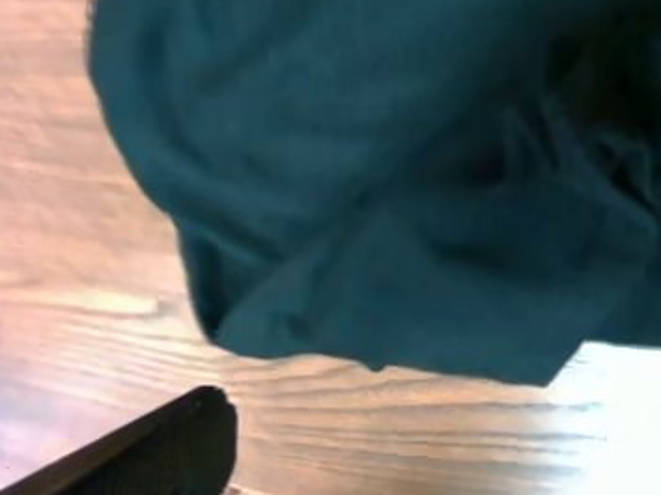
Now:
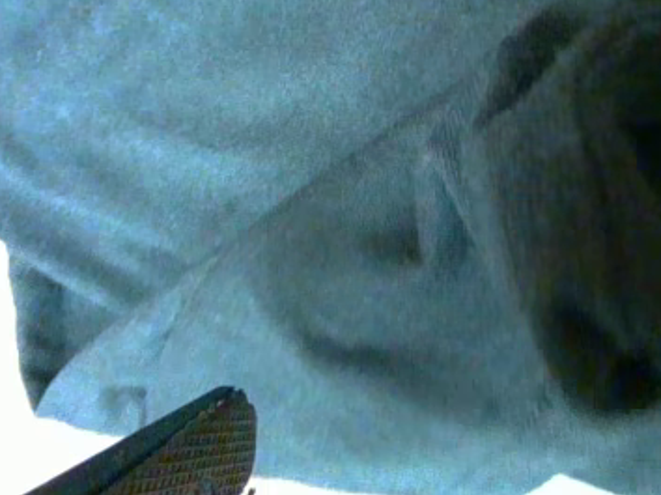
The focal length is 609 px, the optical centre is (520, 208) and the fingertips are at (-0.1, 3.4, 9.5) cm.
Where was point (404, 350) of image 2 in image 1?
[494, 241]
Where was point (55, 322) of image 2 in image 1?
[214, 278]
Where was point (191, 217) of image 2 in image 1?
[323, 190]
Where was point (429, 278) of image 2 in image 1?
[510, 190]
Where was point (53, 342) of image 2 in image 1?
[212, 294]
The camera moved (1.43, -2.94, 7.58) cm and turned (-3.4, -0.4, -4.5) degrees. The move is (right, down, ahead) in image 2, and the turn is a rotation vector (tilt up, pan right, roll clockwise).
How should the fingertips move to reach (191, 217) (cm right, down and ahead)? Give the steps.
Match in image 1: (323, 190)
Lens distortion: small
Without the rotation = (323, 190) rotated by (3.4, 0.4, 4.5) degrees = (330, 139)
Disparity in x = 330 - 191 = 139 px
Pixels from centre = 330 - 520 = -190 px
Depth = (focal length × move right - pixels from centre × move ahead) / disparity = (609 × 1.43 - (-190) × 7.58) / 139 = (870.87 - (-1440.2)) / 139 = 2311.07 / 139 = 16.6 cm
Right of the camera = (x - centre x) × depth / focal length = (191 - 520) × 16.6 / 609 = -9.0 cm
Down from the camera = (y - centre y) × depth / focal length = (217 - 208) × 16.6 / 609 = 0.2 cm
From the fingertips = (right, down, depth) - fingertips = (-9.0, 0.2, 16.6) - (-0.1, 3.4, 9.5) = (-8.9, -3.2, 7.1) cm
Would closing now pinch that exact spot? no
